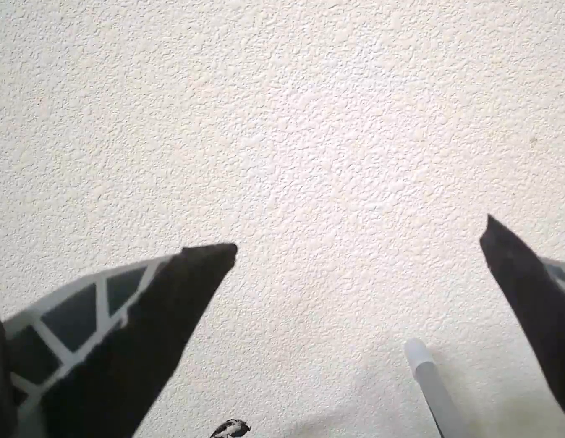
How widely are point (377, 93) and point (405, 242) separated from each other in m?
0.114

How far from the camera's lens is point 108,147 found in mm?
289

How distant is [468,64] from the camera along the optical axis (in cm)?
26.1

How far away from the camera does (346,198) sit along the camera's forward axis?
0.293 m

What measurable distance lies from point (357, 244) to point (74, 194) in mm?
204

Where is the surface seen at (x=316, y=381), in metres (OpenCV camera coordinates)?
(0.025, 0.129, 0.337)

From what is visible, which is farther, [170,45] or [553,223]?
[553,223]

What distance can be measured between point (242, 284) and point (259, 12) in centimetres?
19.3

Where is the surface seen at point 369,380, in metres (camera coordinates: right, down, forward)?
(0.067, 0.131, 0.336)

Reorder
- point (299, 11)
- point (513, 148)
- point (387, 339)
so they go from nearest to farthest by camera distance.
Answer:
point (299, 11) < point (513, 148) < point (387, 339)

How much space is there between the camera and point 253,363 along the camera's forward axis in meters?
0.333

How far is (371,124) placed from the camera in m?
0.277

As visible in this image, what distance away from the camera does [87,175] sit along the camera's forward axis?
296 millimetres

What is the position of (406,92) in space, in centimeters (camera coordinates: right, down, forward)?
(8.5, -8.7, 26.9)

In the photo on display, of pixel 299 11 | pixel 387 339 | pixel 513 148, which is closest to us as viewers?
pixel 299 11

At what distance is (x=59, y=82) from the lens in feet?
0.911

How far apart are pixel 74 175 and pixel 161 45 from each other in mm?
109

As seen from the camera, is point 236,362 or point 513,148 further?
point 236,362

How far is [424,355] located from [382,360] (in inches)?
3.20

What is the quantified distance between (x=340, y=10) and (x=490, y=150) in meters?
0.151

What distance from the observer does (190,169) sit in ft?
0.956

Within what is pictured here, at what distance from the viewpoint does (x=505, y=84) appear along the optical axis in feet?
0.866

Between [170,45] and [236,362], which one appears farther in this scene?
[236,362]
